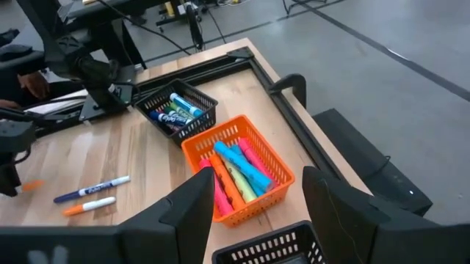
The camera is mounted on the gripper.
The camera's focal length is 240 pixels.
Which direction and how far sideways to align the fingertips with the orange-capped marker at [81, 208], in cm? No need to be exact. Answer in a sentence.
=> The side-to-side move that centers the gripper on the orange-capped marker at [81, 208] is 26 centimeters left.
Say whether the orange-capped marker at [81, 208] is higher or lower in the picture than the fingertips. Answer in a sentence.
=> The orange-capped marker at [81, 208] is lower in the picture.
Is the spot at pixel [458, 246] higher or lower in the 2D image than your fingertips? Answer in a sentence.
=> In the 2D image, the spot at pixel [458, 246] appears lower than the fingertips.
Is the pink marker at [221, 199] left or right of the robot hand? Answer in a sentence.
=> To grasp the pink marker at [221, 199], the jaws have to slide left.
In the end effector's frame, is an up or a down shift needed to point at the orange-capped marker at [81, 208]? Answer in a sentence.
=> To aim directly at the orange-capped marker at [81, 208], the end effector must shift, in its own frame, down.
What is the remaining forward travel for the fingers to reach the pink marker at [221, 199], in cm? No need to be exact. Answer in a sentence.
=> The remaining forward travel before the fingers are even with the pink marker at [221, 199] is 18 centimeters.
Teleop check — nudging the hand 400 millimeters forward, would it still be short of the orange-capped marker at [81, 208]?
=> no
